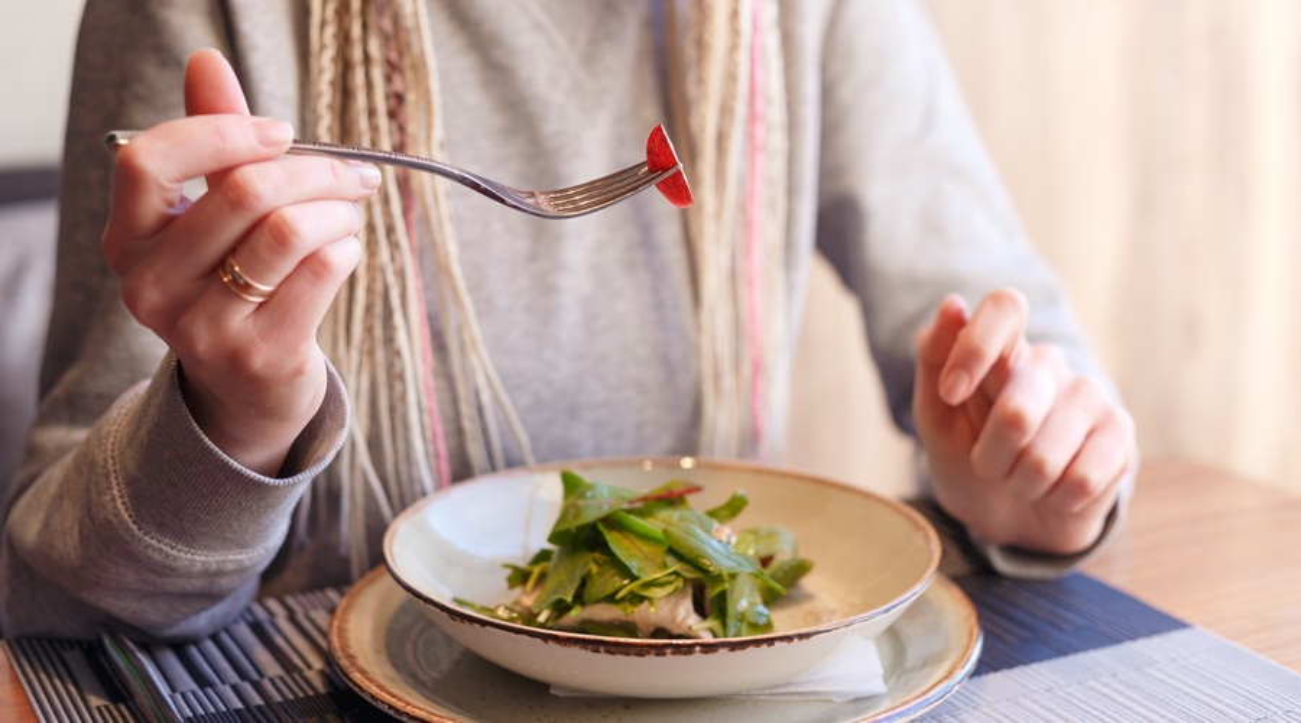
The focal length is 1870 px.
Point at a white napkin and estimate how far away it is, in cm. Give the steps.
Location: (814, 681)
Edge pixels: (551, 693), (883, 670)
Apparent size = √((883 - 551)² + (693 - 670)²) = 333 px
Physical size ≈ 11.4 cm
Distance from the camera = focal length · physical size / apparent size = 1870 · 11.4 / 333 = 64.0 cm
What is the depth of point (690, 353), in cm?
94.7
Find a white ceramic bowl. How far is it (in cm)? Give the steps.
Location: (805, 623)
Edge pixels: (389, 571), (931, 576)
Apparent size = √((931 - 389)² + (576 - 571)²) = 542 px
Physical size ≈ 20.5 cm
Distance from the camera = focal length · physical size / apparent size = 1870 · 20.5 / 542 = 70.7 cm
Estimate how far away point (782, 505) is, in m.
0.766
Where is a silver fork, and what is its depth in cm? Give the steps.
Location: (486, 187)
Edge pixels: (109, 135), (672, 174)
Apparent size = √((672 - 109)² + (174 - 135)²) = 564 px
Physical size ≈ 20.1 cm
Distance from the camera = focal length · physical size / apparent size = 1870 · 20.1 / 564 = 66.6 cm
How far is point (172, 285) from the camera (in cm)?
59.2
